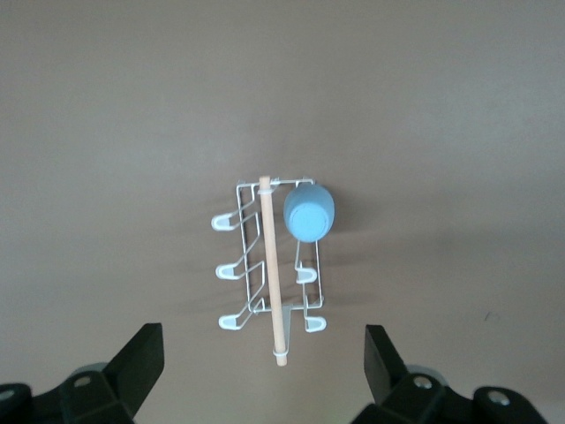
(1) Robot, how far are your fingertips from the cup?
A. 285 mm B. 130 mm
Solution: A
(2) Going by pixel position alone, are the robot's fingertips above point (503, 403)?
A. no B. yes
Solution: B
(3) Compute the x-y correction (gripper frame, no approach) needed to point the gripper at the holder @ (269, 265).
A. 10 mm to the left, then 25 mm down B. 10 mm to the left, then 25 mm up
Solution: A
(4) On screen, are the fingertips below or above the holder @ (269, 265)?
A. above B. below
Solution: B
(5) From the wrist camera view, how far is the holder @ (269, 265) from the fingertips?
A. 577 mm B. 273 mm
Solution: B
